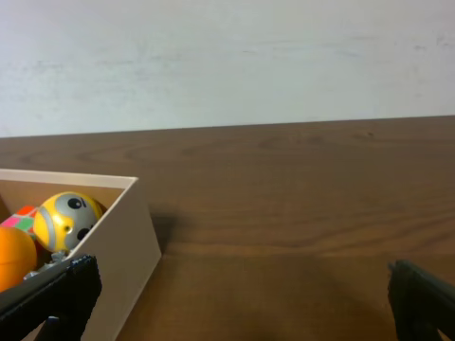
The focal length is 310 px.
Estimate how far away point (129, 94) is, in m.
0.598
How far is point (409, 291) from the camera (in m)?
0.084
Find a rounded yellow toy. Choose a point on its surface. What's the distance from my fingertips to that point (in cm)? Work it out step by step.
Where the fingertips would meet: at (239, 282), depth ≈ 9.5 cm
Rounded yellow toy: at (68, 214), depth ≈ 27.2 cm
Ahead = object depth − fingertip depth = 27.2 − 9.5 = 17.7 cm
Right of the fingertips ≈ -15.2 cm
Down from the fingertips ≈ 0.5 cm
Straight-line distance = √(ahead² + right² + down²) = √(17.7² + (-15.2)² + 0.5²) = 23.3 cm
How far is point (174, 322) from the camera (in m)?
0.268
